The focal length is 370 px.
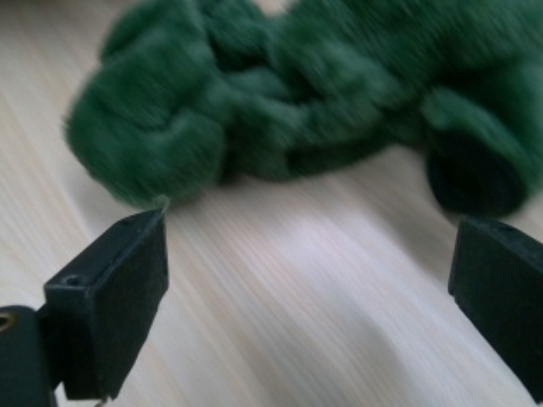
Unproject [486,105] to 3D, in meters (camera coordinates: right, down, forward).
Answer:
(0.075, -0.034, 0.128)

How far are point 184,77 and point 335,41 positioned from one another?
0.185ft

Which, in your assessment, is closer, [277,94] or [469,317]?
[469,317]

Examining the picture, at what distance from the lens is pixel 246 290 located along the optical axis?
0.141 m

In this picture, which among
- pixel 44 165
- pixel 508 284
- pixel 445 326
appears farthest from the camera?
pixel 44 165

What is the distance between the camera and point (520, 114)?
0.122 m

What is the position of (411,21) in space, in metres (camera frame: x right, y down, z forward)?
(0.048, -0.063, 0.125)

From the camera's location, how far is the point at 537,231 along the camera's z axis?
149 millimetres

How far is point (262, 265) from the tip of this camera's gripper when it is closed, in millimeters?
40

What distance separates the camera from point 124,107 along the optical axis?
0.133 meters

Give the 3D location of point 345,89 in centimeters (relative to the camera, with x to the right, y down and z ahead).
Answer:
(2.7, -4.2, 13.5)

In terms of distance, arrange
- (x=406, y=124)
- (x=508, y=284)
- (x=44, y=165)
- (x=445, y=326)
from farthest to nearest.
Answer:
(x=44, y=165) → (x=406, y=124) → (x=445, y=326) → (x=508, y=284)

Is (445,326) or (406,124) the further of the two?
(406,124)

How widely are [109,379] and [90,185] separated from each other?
12.1cm

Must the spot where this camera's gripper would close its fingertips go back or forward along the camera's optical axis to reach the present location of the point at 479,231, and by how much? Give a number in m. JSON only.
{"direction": "back", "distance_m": 0.030}

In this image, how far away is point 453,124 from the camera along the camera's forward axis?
128 mm

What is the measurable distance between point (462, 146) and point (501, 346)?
0.074 metres

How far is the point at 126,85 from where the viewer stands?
0.435 ft

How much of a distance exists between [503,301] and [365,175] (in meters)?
0.096

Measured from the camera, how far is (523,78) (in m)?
0.122

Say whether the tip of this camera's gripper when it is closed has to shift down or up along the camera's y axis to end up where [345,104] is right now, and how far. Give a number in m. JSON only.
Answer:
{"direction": "up", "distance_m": 0.044}

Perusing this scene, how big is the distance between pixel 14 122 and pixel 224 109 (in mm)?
128

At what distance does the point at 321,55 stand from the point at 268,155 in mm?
42

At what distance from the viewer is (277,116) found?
0.139 m

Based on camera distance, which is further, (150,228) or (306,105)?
(306,105)

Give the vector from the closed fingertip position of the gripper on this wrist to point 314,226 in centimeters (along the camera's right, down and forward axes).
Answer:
(0.9, 0.3, 4.1)

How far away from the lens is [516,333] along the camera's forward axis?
2.82 inches
